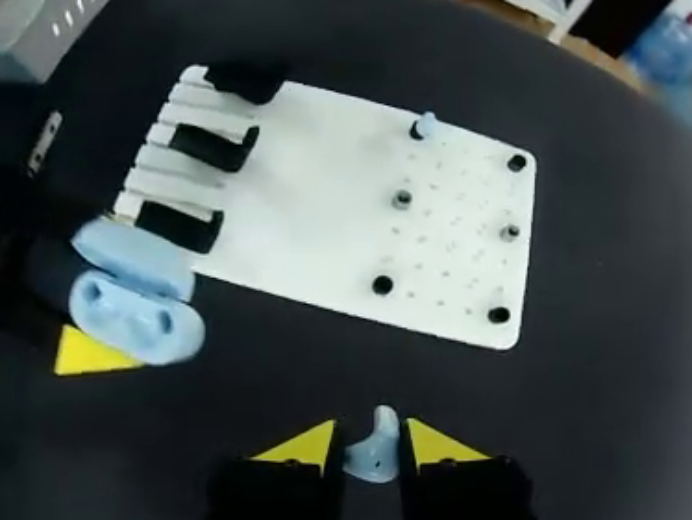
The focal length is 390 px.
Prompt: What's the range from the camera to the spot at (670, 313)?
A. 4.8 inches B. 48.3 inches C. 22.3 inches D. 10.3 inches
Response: D. 10.3 inches

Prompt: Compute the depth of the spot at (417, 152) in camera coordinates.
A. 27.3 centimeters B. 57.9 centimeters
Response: A. 27.3 centimeters

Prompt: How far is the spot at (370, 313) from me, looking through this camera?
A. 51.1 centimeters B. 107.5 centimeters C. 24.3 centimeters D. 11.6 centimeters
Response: C. 24.3 centimeters

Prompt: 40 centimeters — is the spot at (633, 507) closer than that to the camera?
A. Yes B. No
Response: A. Yes

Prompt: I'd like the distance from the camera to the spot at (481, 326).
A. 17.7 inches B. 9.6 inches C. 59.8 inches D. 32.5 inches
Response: B. 9.6 inches

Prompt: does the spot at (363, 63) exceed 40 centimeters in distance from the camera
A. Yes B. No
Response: B. No

